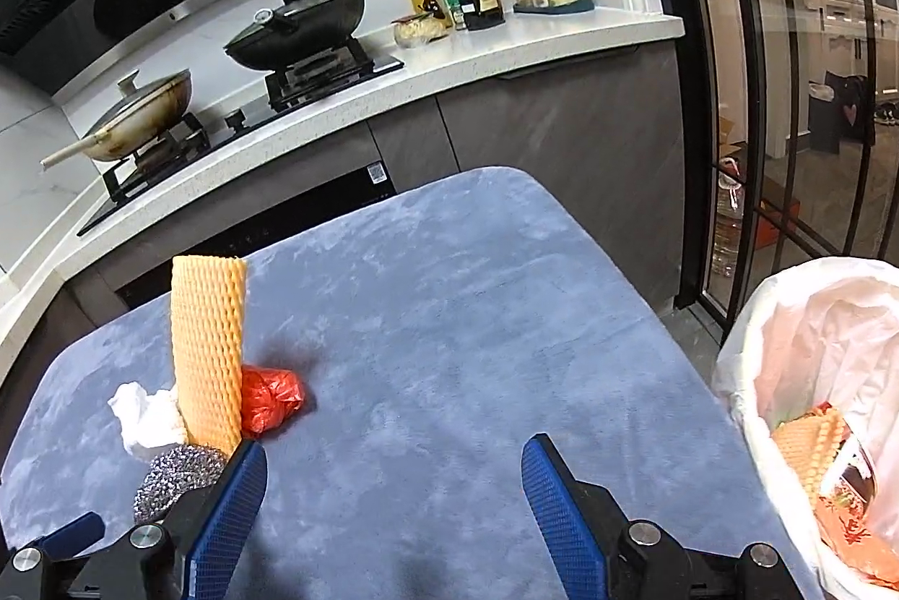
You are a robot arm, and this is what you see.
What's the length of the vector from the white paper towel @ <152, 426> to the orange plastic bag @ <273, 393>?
About 8.5 centimeters.
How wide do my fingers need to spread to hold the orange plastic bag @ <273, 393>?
About 3.9 centimeters.
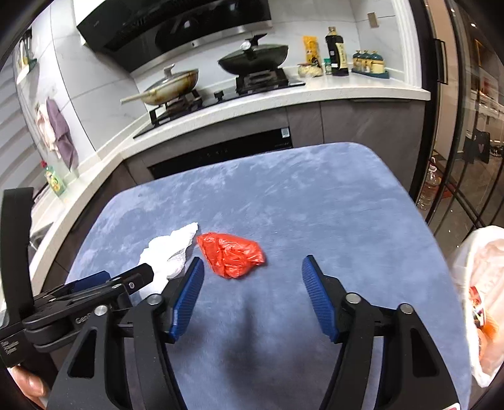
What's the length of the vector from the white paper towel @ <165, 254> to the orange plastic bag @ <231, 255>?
About 10.5 centimeters.
